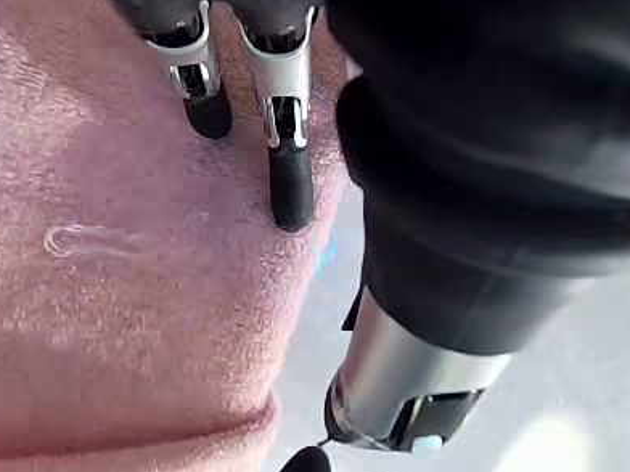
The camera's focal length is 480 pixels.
<question>Compared to the spot at [293, 21], how much farther from the lens is the pink cloth at pixel [18, 219]? (Unit: cm) Answer in JSON.</question>
<answer>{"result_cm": 6.3}</answer>
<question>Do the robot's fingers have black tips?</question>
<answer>Yes, the silver fingers end in black tips.</answer>
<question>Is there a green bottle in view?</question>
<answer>No, there isn't one.</answer>
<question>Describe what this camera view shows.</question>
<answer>Black and silver robot fingers reach in from the top and right over a soft pink fabric. The fabric has a fold near the bottom and a pale curled mark or thread on the left. A light grey surface shows to the right of the fabric, with a bright patch of light at the lower right.</answer>
